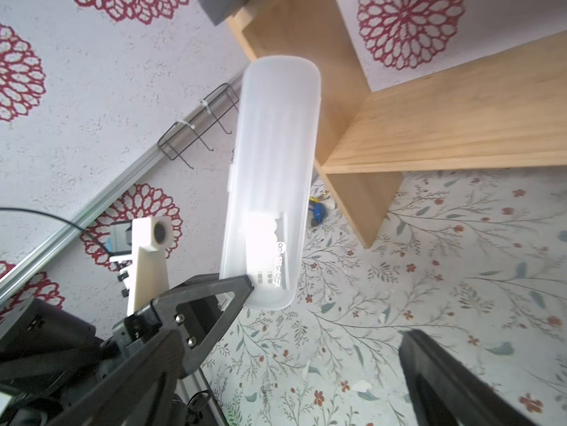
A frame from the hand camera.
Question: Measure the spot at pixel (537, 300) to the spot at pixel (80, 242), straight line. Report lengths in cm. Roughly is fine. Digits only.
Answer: 80

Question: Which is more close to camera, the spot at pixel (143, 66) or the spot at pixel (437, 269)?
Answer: spot at pixel (437, 269)

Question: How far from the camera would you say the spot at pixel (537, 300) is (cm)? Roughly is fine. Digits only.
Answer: 29

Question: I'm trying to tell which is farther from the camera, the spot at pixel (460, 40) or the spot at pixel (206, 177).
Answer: spot at pixel (206, 177)

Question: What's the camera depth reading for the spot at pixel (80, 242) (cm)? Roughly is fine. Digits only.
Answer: 54

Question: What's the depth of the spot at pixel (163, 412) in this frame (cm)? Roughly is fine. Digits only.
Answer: 9

